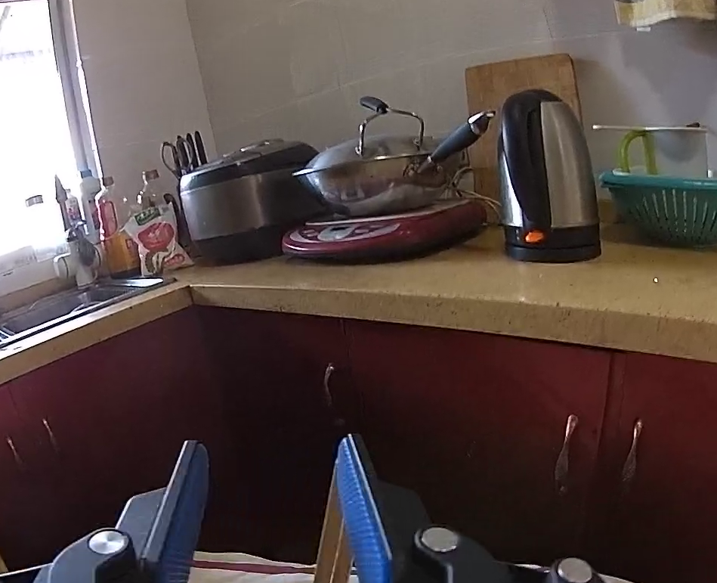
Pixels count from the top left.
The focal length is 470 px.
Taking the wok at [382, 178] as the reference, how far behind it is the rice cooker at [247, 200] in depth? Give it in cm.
The rice cooker at [247, 200] is farther by 13.7 centimetres.
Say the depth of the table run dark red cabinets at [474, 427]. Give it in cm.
53.0 centimetres, roughly.
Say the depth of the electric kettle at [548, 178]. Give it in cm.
It's 55.5 centimetres away.
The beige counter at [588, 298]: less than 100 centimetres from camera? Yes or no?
Yes
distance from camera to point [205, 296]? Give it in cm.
About 79.5 centimetres.
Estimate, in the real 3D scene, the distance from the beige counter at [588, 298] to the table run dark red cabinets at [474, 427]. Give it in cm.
Roughly 20.6 centimetres.
